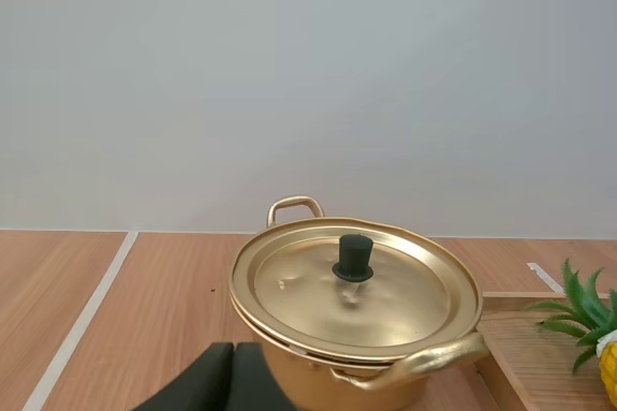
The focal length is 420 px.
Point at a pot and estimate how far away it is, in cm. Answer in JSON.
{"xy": [363, 306], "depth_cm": 25.7}
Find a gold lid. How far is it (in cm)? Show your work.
Location: (417, 303)
Endpoints: (239, 252), (472, 329)
Size in pixels = √((472 - 239)² + (329 - 252)²) = 245 px
Real size ≈ 16.6 cm
Distance = focal length · real size / size in pixels = 420 · 16.6 / 245 = 28.5 cm
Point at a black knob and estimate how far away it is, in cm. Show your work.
Location: (353, 268)
Endpoints: (353, 234), (353, 281)
Size in pixels = 281 - 234 = 47 px
Real size ≈ 3.2 cm
Distance = focal length · real size / size in pixels = 420 · 3.2 / 47 = 28.6 cm
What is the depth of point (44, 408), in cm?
27.4
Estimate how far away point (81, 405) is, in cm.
27.7
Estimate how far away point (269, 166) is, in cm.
45.6
